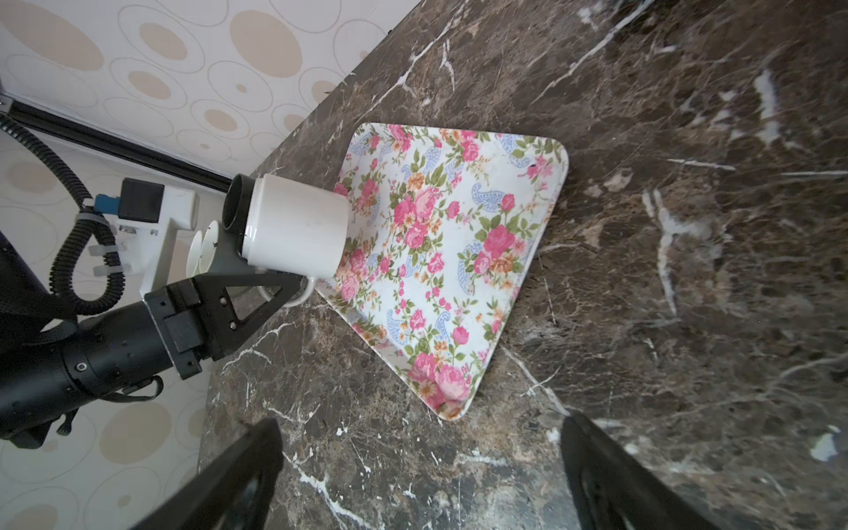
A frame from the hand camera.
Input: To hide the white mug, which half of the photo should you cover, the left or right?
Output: Left
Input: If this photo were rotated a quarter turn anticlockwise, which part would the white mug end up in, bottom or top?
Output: Bottom
